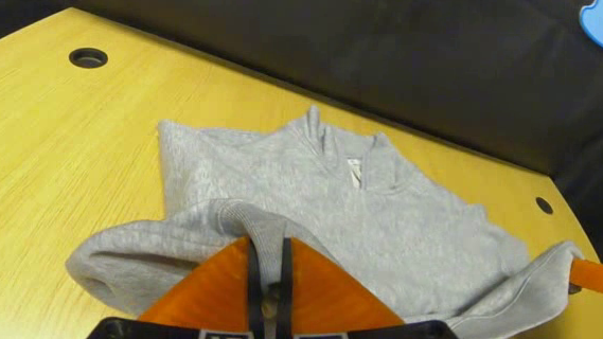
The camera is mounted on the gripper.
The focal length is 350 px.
Please identify which of the spot at pixel (529, 148) and the spot at pixel (66, 165) is nearest the camera. Answer: the spot at pixel (66, 165)
closer to camera: the spot at pixel (247, 256) or the spot at pixel (189, 32)? Answer: the spot at pixel (247, 256)
How far would I have to move to get from the spot at pixel (529, 148) to the spot at pixel (564, 164) in a straight line? Answer: 13.4 cm
The spot at pixel (445, 55) and the spot at pixel (564, 164): which of them is farther from the lens? Answer: the spot at pixel (564, 164)
